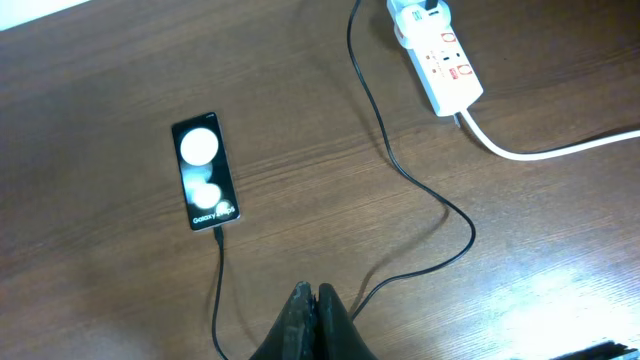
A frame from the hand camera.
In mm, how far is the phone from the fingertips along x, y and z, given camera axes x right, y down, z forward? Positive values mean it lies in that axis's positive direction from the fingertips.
[-166, -72, 373]

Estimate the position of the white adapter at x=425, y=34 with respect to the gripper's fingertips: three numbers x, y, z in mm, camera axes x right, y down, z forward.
[146, -230, 339]

